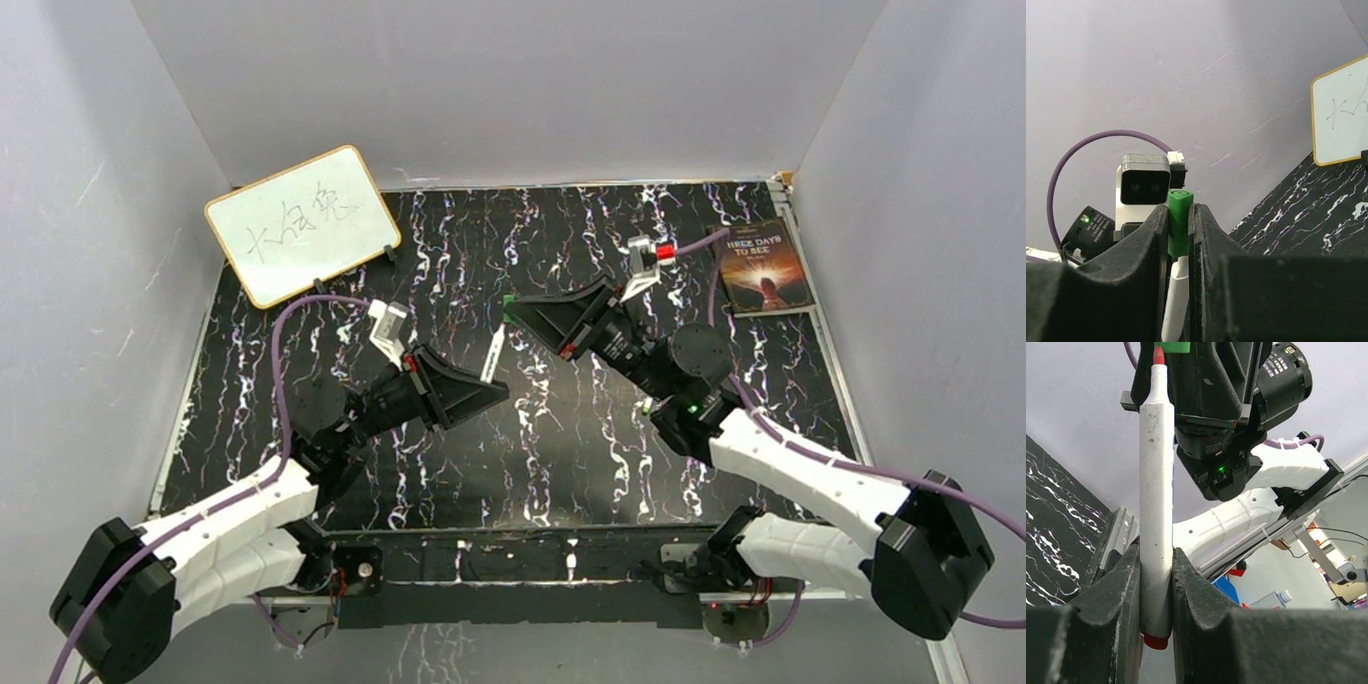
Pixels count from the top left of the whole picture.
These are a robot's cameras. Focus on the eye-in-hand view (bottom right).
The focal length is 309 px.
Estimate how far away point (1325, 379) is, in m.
0.653
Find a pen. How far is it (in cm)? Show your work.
Pixel: (1156, 470)
Edges: (1139, 498), (1172, 498)
Span in the image = 1172 − 1139 = 33 px
Actual span ≈ 1.2 cm
Depth = focal length × actual span / span in the image = 309 × 1.2 / 33 = 11.2 cm
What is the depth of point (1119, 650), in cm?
6.1
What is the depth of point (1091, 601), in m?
0.082
